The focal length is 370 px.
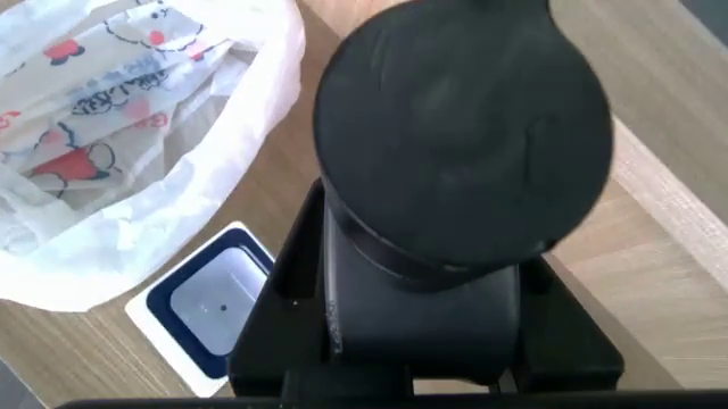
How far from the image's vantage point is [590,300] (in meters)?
0.490

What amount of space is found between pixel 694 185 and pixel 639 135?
43 millimetres

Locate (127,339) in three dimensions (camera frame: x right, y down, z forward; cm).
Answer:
(-19.7, 11.2, 30.8)

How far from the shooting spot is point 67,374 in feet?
0.946

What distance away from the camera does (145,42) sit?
1.213ft

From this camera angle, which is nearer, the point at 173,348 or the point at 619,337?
the point at 173,348

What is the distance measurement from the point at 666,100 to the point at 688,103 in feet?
0.074

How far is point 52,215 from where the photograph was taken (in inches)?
11.57

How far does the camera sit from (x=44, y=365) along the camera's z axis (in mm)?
286

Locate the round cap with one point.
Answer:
[462, 136]

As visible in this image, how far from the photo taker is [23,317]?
290mm

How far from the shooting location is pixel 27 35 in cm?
31.3

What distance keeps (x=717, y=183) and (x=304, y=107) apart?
1.247 ft

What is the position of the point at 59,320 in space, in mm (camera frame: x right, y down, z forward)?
(-246, 93, 297)

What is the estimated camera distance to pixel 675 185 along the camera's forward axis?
20.7 centimetres

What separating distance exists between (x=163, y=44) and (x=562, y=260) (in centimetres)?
52.7

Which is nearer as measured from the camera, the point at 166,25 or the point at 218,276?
the point at 218,276

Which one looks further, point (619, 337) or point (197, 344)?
point (619, 337)
